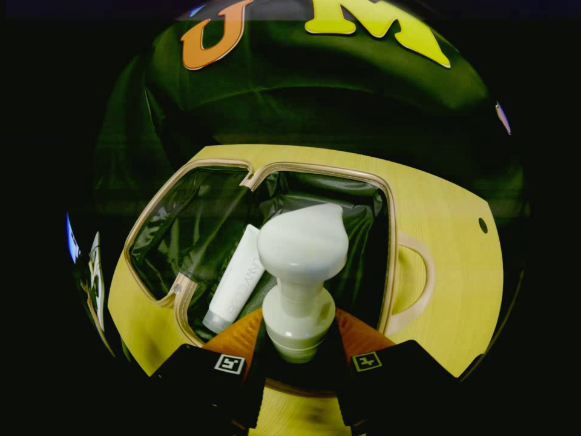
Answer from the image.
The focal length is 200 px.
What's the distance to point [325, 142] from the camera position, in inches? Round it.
23 inches

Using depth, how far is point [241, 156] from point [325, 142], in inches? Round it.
10 inches

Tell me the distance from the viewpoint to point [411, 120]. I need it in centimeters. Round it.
43 centimeters

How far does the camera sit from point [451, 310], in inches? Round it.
8 inches

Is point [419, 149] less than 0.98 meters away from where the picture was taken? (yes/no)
Yes

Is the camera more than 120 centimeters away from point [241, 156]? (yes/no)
No

